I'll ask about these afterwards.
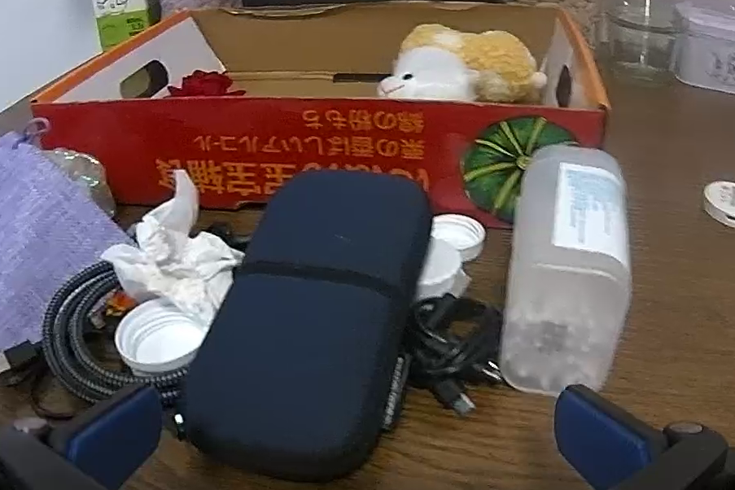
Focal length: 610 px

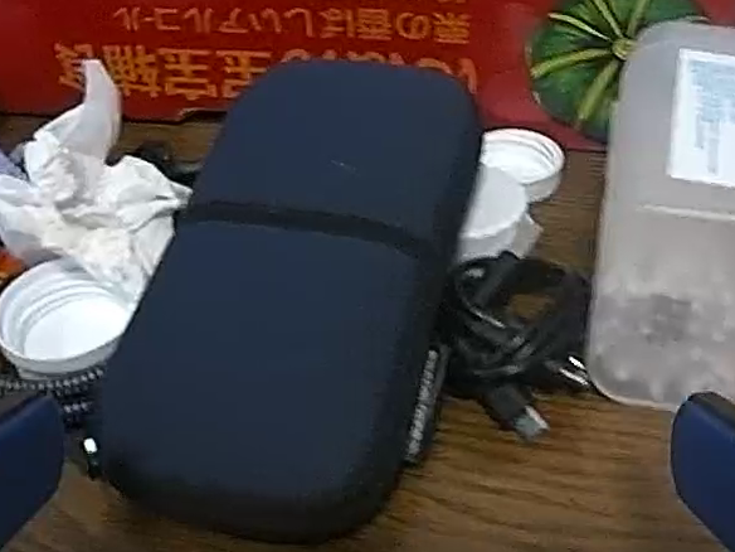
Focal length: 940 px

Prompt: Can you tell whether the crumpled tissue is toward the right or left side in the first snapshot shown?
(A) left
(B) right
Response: A

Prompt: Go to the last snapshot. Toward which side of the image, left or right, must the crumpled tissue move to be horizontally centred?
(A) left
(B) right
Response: B

